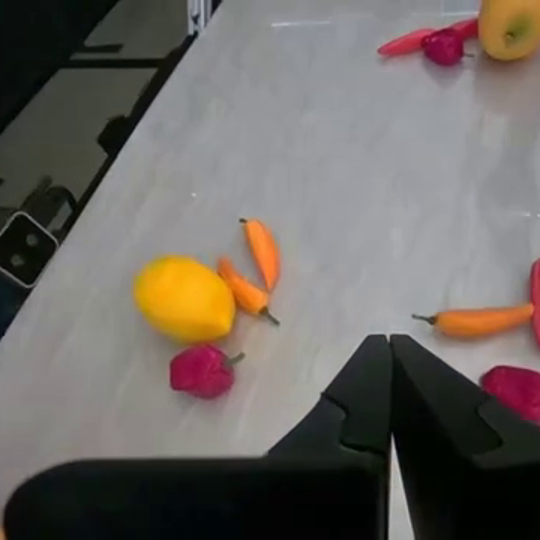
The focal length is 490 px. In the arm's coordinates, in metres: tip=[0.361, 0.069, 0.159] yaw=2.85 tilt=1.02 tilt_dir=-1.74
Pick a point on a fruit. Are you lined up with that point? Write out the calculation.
Fruit: pixel (182, 293)
Going straight down, the gripper lands at: (423, 509)
Error right in the picture ≈ -0.122 m
Error up in the picture ≈ 0.103 m
Picture right, in the arm's axes = (cos(yaw), sin(yaw)) = (cos(2.85), sin(2.85)) = (-0.958, 0.287)
Picture up, in the arm's axes = (-sin(yaw), cos(yaw)) = (-0.287, -0.958)
Move = error right × picture right + error up × picture up = -0.122 × (-0.958, 0.287) + 0.103 × (-0.287, -0.958) = (0.087, -0.134) m
Goal = tip + move = (0.361, 0.069) + (0.087, -0.134) = (0.448, -0.065) m
Distance to move = √(0.087² + (-0.134)²) = 0.160 m
Lined up (within 0.02 m)? 0.160 ≥ 0.02, so no
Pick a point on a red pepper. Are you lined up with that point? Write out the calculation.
Red pepper: pixel (522, 387)
Going straight down, the gripper lands at: (423, 509)
Error right in the picture ≈ 0.055 m
Error up in the picture ≈ 0.048 m
Picture right, in the arm's axes = (cos(yaw), sin(yaw)) = (cos(2.85), sin(2.85)) = (-0.958, 0.287)
Picture up, in the arm's axes = (-sin(yaw), cos(yaw)) = (-0.287, -0.958)
Move = error right × picture right + error up × picture up = 0.055 × (-0.958, 0.287) + 0.048 × (-0.287, -0.958) = (-0.066, -0.030) m
Goal = tip + move = (0.361, 0.069) + (-0.066, -0.030) = (0.295, 0.039) m
Distance to move = √((-0.066)² + (-0.030)²) = 0.072 m
Lined up (within 0.02 m)? 0.072 ≥ 0.02, so no
